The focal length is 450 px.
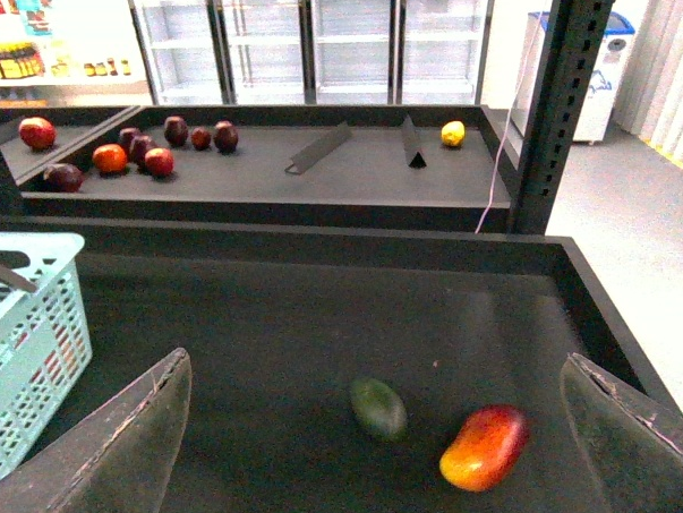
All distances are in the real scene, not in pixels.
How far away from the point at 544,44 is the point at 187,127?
1113mm

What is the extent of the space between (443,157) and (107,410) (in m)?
1.28

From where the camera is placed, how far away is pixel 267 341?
676 mm

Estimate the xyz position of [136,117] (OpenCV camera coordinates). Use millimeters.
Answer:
(-698, -475, 1533)

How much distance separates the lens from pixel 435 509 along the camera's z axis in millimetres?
456

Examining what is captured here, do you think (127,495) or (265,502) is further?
(265,502)

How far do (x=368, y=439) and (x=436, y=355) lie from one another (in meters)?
0.17

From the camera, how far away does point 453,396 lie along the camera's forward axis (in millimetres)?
578

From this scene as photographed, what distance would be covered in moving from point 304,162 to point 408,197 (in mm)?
335

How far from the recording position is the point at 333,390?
591 millimetres

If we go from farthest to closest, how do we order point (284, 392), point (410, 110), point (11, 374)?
point (410, 110) > point (284, 392) > point (11, 374)

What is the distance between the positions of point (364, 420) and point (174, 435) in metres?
0.46

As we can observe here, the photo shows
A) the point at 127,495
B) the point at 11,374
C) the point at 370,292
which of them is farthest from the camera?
the point at 370,292

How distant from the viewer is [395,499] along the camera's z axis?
46.5 cm

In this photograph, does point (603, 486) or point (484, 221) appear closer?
point (603, 486)

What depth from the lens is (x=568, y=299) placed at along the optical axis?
72.6 centimetres

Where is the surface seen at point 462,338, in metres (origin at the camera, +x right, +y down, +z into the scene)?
(0.182, 0.123, 0.676)

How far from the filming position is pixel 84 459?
6.6cm

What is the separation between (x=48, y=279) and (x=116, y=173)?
85.0 centimetres

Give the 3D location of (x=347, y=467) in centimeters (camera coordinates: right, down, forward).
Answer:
(0.6, 23.7, 49.9)

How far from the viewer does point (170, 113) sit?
158.0 centimetres

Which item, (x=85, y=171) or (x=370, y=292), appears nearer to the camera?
(x=370, y=292)

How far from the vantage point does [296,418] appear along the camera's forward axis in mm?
555
